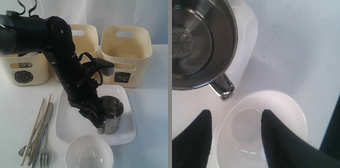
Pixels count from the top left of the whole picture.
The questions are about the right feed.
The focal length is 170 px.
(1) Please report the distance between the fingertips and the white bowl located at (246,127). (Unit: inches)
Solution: roughly 5 in
